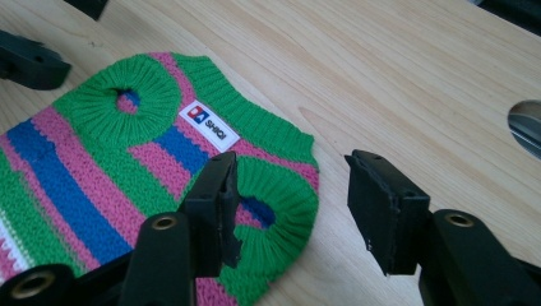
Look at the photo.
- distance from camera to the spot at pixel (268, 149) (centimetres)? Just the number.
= 15.4
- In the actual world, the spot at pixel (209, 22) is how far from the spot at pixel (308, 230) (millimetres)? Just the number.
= 171
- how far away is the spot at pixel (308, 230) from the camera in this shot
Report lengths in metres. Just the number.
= 0.133
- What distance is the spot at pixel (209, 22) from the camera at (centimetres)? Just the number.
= 21.1
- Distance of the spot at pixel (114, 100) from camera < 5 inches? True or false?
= False
